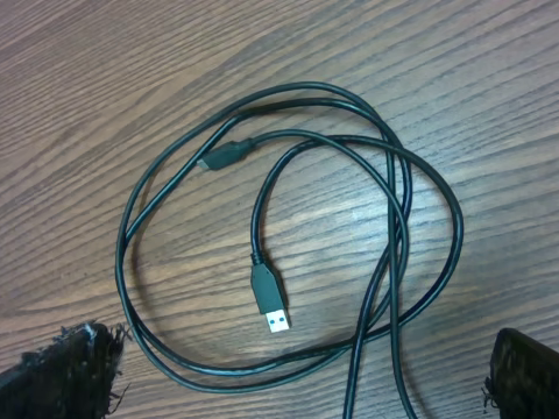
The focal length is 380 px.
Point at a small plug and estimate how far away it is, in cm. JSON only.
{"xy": [264, 278], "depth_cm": 21.8}
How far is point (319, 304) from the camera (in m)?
0.217
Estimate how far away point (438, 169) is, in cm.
20.7
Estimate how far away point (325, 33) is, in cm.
23.3
